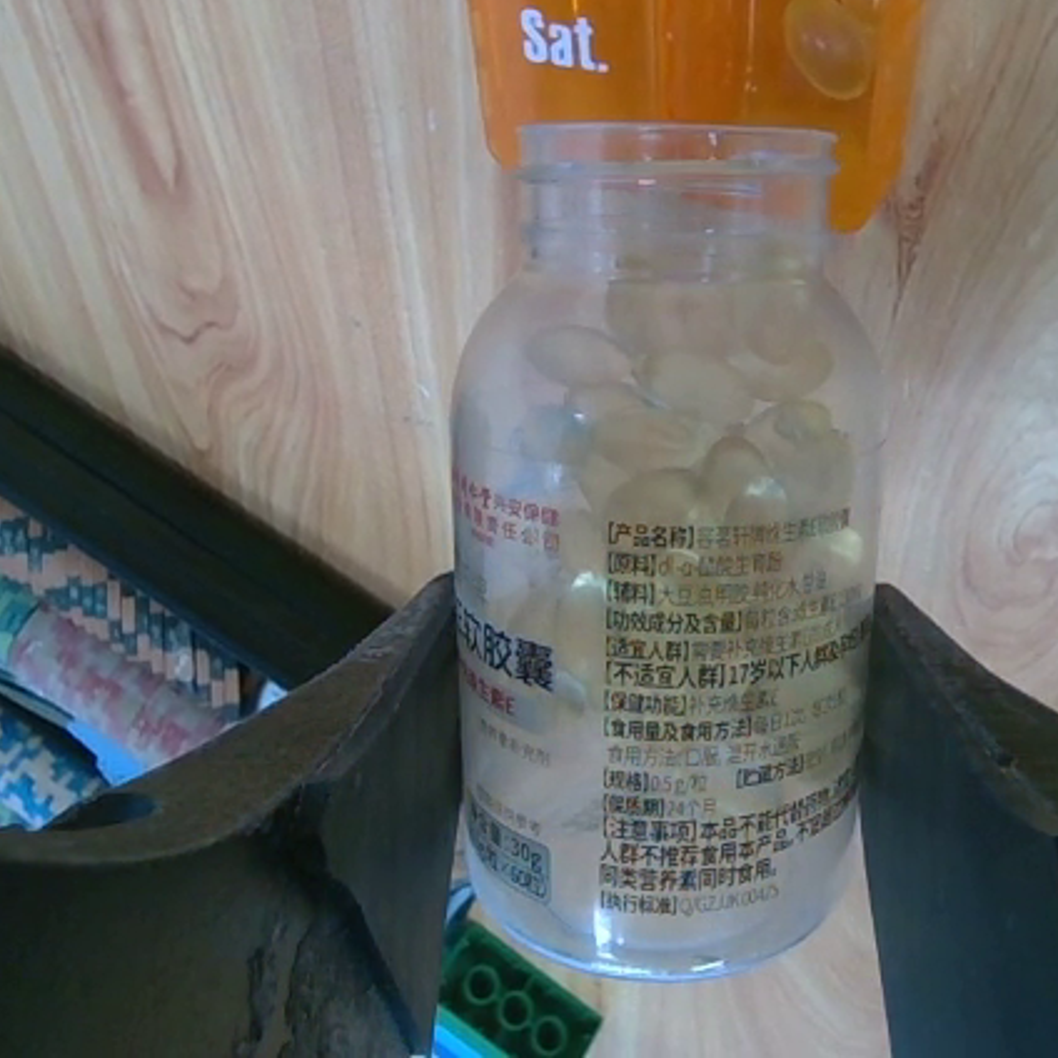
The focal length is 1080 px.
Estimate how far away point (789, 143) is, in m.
0.108
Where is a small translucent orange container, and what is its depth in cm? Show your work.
Pixel: (702, 11)
Endpoints: (475, 46), (917, 46)
Size in pixels = 917 - 475 = 442 px
True size: about 5.8 cm
Distance from the camera = focal length * true size / size in pixels = 1080 * 5.8 / 442 = 14.2 cm
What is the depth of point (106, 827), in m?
0.066
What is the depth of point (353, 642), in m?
0.282
